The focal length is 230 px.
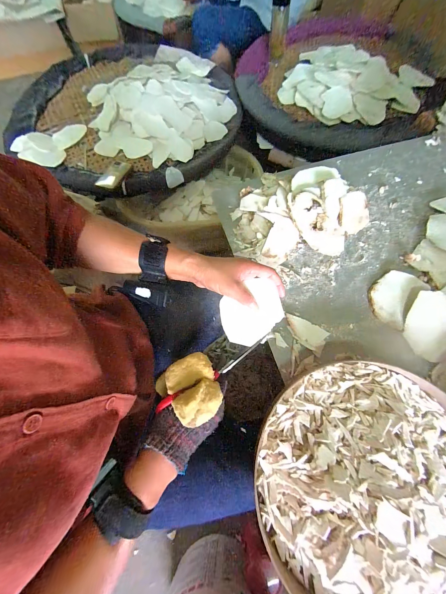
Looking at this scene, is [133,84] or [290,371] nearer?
[290,371]

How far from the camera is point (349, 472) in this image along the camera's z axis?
286mm

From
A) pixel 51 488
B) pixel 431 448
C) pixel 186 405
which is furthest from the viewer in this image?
pixel 431 448

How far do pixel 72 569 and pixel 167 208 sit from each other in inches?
36.18

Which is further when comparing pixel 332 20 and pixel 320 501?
pixel 332 20

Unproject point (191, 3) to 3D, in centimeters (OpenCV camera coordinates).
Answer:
(-17.5, -166.4, 130.5)

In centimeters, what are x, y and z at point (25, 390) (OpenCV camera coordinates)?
(-15.3, 7.3, 18.0)

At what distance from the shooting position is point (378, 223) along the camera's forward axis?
449 mm

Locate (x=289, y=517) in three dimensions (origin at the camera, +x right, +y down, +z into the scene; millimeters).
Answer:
(86, 283, 285)

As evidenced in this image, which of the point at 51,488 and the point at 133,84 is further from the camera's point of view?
the point at 133,84

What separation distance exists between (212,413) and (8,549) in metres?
0.18

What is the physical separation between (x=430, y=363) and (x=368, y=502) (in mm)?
221

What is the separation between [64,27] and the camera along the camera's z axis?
1754 mm

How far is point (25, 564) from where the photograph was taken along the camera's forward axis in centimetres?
15.4

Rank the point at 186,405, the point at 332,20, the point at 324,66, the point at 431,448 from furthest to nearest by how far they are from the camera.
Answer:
the point at 332,20
the point at 324,66
the point at 431,448
the point at 186,405

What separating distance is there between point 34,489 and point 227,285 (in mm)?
257

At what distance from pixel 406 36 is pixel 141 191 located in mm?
1410

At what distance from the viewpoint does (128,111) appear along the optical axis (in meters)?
0.85

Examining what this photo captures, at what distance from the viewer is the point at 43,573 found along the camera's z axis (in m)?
0.20

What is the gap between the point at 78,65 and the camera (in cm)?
119.3

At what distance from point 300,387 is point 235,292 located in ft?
0.57

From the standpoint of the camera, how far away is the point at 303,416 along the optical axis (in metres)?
0.32

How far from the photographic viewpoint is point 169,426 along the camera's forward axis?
271mm
